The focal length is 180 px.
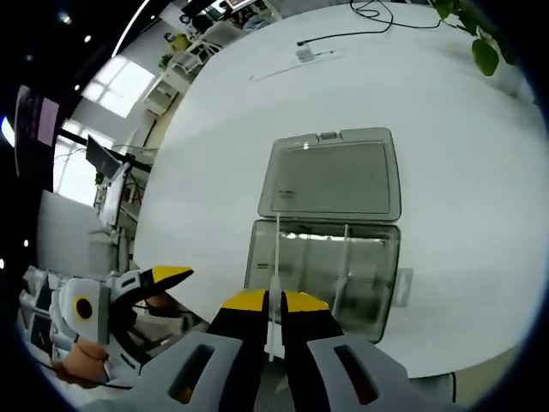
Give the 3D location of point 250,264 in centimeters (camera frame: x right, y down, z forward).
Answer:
(-2.9, 6.6, 20.9)

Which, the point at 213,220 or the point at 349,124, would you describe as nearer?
the point at 349,124

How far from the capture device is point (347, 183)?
19.4cm

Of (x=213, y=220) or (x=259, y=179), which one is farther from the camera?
(x=213, y=220)

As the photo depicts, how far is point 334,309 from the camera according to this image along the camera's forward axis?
186mm

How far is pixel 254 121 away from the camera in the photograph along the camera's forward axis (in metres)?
0.344

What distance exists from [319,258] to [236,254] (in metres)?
0.136

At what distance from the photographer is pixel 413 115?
0.183 m

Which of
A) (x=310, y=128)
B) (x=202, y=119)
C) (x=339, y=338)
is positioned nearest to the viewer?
(x=339, y=338)

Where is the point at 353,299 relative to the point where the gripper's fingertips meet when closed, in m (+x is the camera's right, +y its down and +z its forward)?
(0.087, 0.042, 0.052)

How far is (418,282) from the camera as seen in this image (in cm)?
14.4

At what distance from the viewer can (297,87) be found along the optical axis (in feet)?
1.021

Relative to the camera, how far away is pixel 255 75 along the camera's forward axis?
1.349 ft

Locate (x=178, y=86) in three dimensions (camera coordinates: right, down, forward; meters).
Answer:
(-1.995, -2.559, 2.709)

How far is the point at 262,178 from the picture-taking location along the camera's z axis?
29.2cm

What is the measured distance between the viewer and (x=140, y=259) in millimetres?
501

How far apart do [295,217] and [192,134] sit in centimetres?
46.6

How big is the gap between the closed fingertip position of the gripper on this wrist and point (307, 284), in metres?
0.099

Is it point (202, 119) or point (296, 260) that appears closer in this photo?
point (296, 260)

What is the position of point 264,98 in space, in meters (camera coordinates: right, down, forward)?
(-0.024, -0.252, 0.353)

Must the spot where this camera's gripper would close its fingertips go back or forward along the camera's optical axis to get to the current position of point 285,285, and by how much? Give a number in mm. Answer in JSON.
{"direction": "forward", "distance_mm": 100}

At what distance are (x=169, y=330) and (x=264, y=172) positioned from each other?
105.1cm

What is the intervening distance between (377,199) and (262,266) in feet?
0.531

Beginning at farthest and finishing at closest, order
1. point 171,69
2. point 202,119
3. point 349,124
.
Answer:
point 171,69 > point 202,119 > point 349,124

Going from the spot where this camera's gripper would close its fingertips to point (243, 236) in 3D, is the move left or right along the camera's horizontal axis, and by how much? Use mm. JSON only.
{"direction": "left", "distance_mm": 55}

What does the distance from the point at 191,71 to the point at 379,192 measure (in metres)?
4.052

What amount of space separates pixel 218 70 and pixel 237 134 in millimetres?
524
